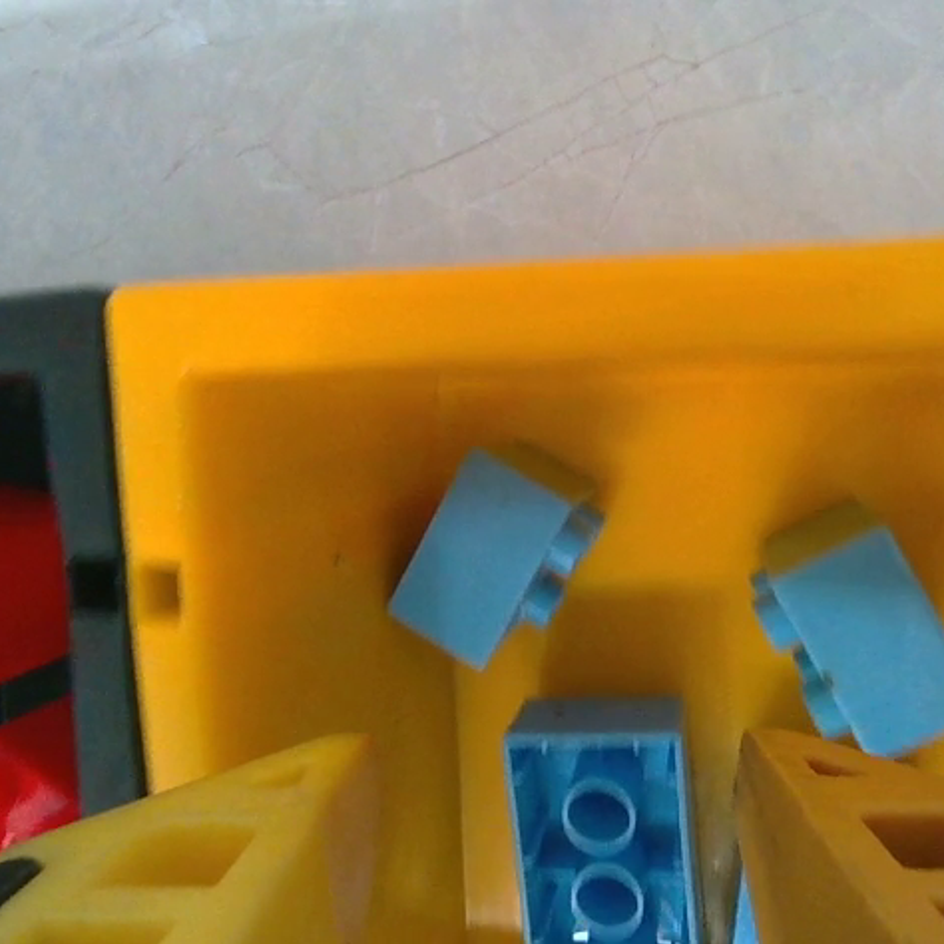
To aim at the yellow-orange bin near (271,317), where should the TCP go, across and up or down? Give it in millimetres. Answer in JSON. Positive means left and down.

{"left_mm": 30, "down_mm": -52}

By how much should the gripper move forward to bring its tips level with the yellow-orange bin near (271,317)? Give it in millimetres. Answer in JSON.

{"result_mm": 13}

